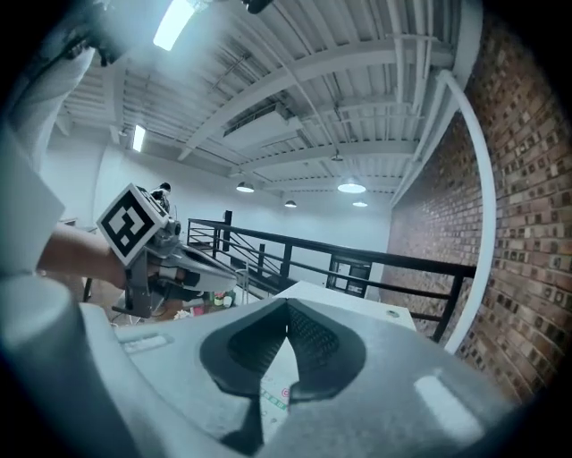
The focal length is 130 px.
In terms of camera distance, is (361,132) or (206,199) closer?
(361,132)

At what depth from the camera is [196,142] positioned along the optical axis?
7.809ft

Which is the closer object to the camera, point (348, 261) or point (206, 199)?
point (206, 199)

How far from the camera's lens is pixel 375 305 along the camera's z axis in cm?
53.8

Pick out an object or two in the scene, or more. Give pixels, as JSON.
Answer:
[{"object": "pack", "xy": [273, 394]}]

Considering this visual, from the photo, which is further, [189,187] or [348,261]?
[348,261]

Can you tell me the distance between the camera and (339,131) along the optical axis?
7.121ft

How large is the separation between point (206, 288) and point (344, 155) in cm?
314.4

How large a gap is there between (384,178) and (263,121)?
159.00 inches

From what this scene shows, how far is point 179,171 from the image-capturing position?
3.28m

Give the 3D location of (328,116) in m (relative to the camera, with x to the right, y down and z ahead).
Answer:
(0.684, -1.888, 1.795)

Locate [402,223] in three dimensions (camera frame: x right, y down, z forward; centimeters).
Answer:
(317.1, -21.2, 304.9)

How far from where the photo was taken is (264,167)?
3830mm

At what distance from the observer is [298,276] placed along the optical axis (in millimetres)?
6550

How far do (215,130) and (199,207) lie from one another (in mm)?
2781

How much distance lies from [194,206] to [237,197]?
171.9cm

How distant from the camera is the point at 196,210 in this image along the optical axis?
394.5cm

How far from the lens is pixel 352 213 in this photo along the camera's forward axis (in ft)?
18.42
